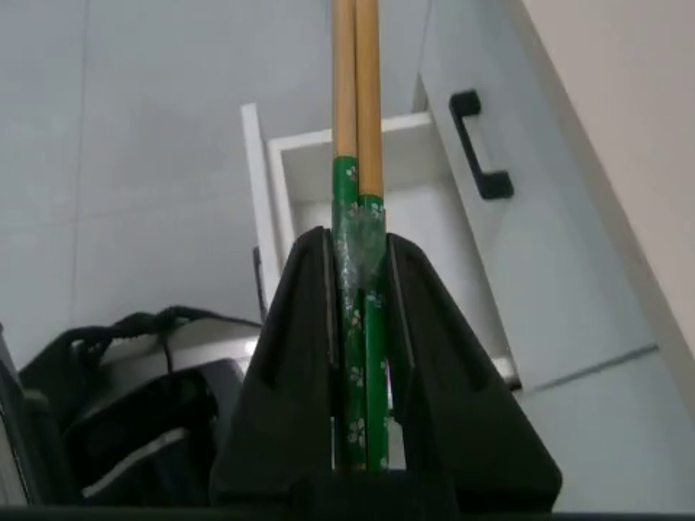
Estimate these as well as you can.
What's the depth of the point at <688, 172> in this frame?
0.240 m.
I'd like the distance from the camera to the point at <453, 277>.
0.644 m.
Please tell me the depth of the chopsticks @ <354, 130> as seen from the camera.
0.132 m.
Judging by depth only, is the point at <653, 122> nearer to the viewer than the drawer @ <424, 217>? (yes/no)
Yes.
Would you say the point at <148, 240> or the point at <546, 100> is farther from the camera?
The point at <148, 240>.
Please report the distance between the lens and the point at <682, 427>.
0.228 m.
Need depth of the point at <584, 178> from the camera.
0.251 m.
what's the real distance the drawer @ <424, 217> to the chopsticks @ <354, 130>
0.557 m.
